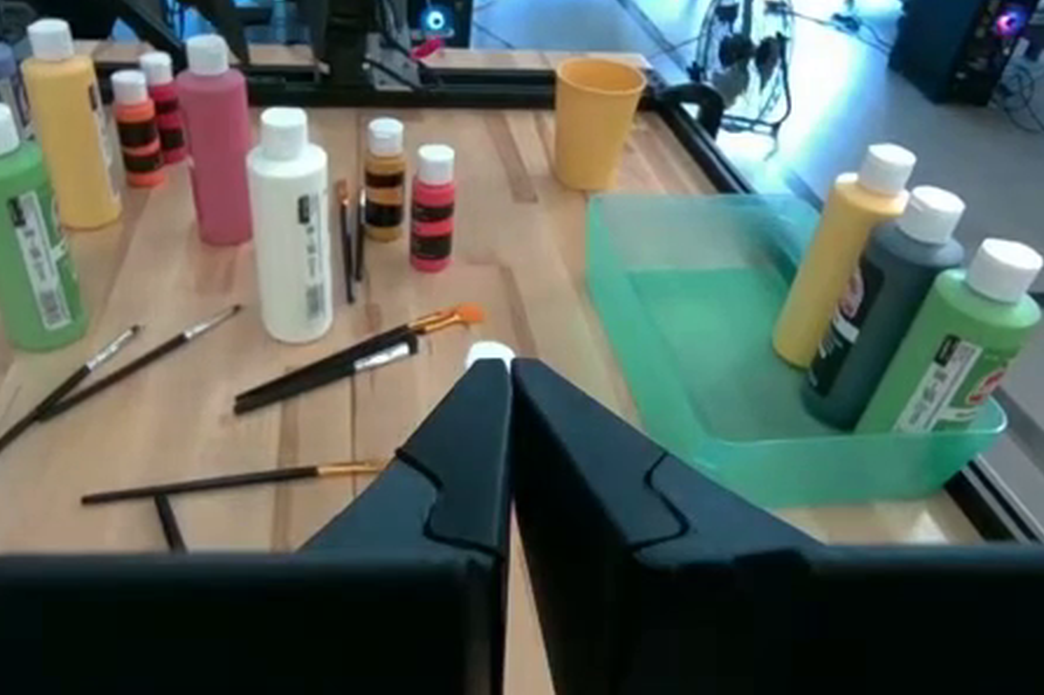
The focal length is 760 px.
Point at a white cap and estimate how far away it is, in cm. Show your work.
Location: (1007, 263)
Edges: (988, 296), (1017, 245)
Size in pixels = sqrt((1017 - 988)^2 + (296 - 245)^2) = 59 px
True size: about 2.9 cm
Distance = focal length * true size / size in pixels = 760 * 2.9 / 59 = 37.4 cm
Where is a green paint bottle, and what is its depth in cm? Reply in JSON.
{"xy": [3, 183], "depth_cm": 43.1}
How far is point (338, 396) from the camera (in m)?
0.489
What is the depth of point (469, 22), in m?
2.378
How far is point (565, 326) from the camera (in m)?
0.561
